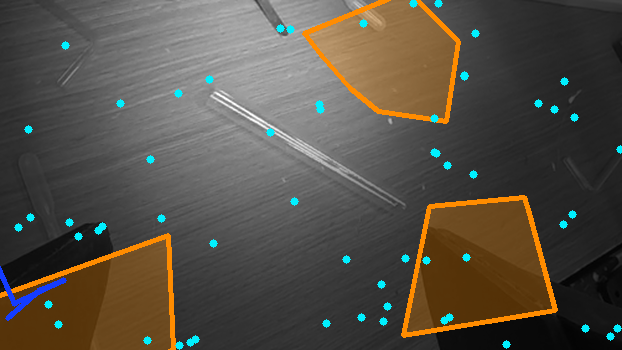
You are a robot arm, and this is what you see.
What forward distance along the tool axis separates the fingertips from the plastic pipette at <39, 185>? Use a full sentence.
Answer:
Measured along the approach axis, the fingertips are short of the plastic pipette at <39, 185> by 12.6cm.
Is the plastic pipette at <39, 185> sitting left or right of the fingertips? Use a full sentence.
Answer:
Relative to the gripper, the plastic pipette at <39, 185> is on the left.
